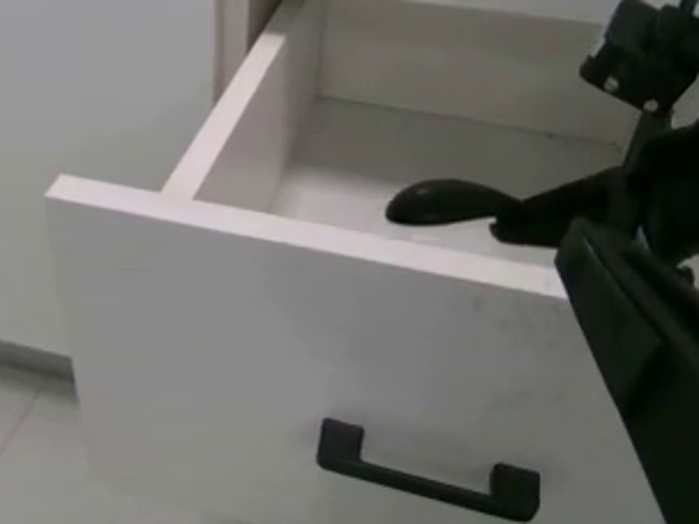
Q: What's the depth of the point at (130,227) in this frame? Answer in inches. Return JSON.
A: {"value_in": 12.0}
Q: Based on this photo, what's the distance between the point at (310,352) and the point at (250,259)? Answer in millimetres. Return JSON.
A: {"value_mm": 53}
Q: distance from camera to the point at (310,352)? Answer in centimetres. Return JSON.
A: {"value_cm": 33.0}
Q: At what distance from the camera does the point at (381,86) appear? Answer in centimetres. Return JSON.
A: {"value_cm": 69.2}
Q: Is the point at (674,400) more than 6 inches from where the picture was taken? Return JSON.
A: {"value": false}
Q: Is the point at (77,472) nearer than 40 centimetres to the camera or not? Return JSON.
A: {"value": false}
